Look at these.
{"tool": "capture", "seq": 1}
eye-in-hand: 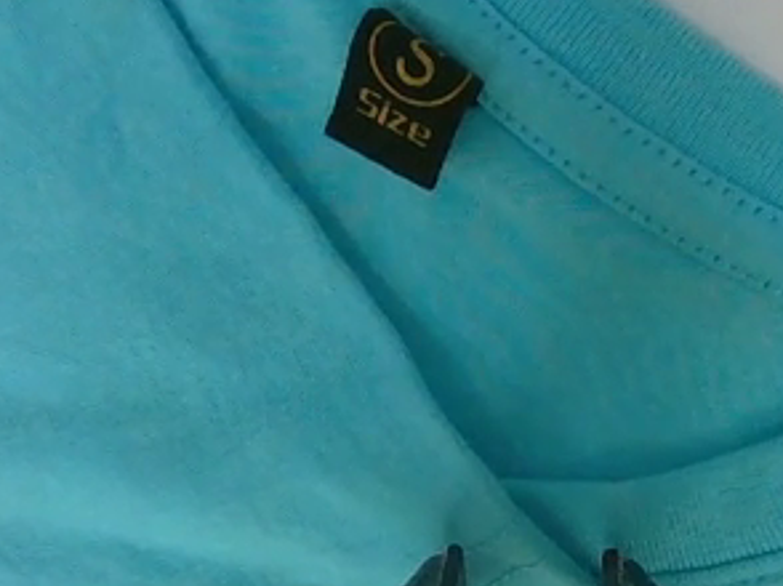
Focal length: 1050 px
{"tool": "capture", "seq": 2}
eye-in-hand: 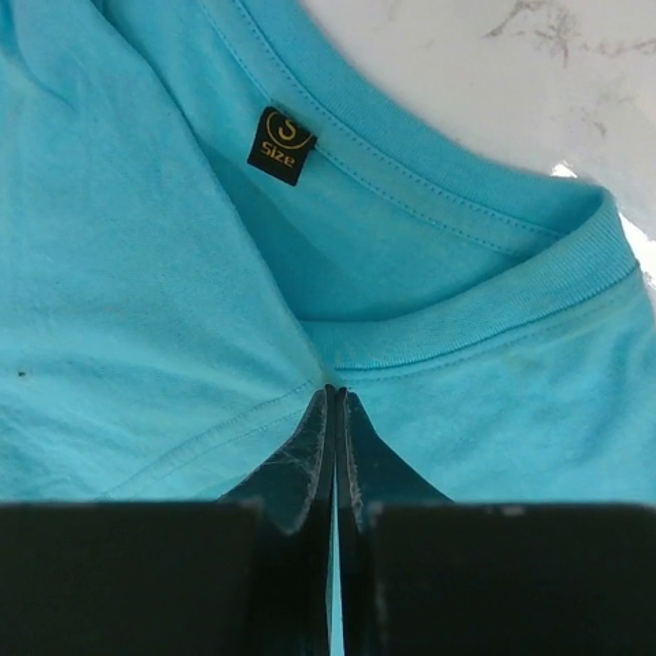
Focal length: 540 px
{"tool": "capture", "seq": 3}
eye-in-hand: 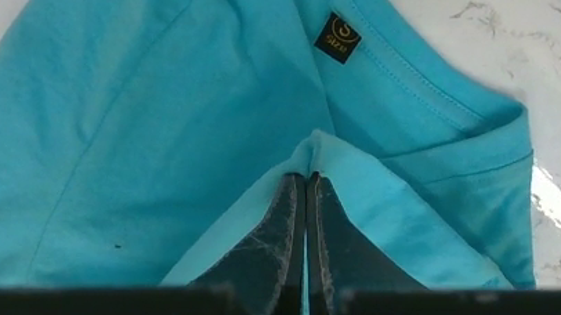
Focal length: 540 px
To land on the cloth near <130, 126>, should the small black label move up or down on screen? Down.
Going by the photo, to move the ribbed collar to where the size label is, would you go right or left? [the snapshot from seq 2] Left.
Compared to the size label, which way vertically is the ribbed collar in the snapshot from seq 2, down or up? Down.
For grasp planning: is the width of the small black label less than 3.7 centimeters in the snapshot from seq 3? Yes.
